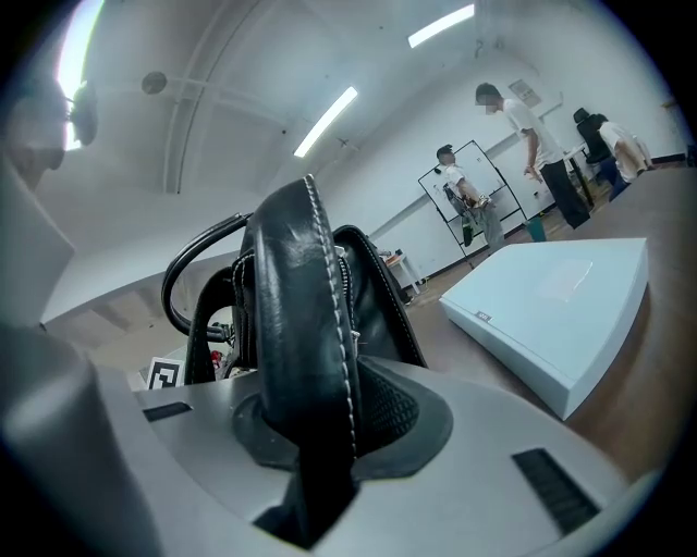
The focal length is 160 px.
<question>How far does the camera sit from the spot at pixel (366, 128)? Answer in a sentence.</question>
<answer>That's 2.50 meters.</answer>
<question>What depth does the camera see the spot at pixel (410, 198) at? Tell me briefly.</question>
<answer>2.79 meters.</answer>
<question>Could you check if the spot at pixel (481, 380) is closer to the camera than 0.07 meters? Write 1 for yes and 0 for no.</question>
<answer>0</answer>
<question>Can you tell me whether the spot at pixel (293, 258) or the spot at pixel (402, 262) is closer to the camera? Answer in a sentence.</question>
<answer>The closer one is the spot at pixel (293, 258).</answer>
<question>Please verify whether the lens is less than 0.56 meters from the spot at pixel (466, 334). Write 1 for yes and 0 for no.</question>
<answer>1</answer>
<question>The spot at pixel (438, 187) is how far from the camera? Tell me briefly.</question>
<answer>Maybe 2.36 meters.</answer>
